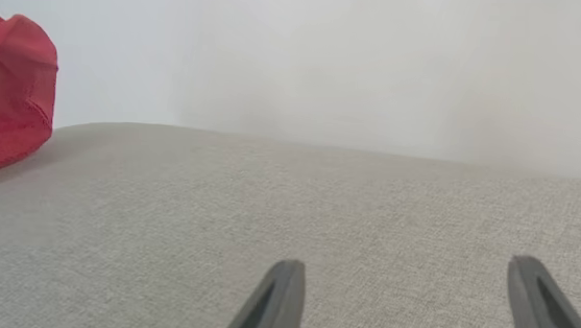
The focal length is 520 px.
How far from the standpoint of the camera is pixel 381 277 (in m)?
0.21

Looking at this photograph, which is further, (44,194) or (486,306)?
(44,194)

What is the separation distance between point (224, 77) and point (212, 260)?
0.47 meters

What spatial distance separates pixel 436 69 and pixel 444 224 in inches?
11.38

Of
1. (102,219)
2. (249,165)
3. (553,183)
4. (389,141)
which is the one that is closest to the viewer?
(553,183)

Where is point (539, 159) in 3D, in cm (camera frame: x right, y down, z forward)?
(23.3, -1.0, 45.4)

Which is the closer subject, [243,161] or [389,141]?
[243,161]

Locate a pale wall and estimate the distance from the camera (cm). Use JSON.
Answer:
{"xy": [487, 1], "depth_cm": 44.6}

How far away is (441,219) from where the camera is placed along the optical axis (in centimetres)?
25.0

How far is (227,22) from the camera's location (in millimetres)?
653

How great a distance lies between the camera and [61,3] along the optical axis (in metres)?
0.84

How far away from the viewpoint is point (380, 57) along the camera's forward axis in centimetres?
53.6

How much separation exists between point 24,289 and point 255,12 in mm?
433

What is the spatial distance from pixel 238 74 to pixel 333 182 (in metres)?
0.38

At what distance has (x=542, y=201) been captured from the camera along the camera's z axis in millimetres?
254

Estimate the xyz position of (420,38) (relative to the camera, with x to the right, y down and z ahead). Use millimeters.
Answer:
(124, -120, 499)

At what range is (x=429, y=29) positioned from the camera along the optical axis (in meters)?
0.49

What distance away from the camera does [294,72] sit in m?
0.61
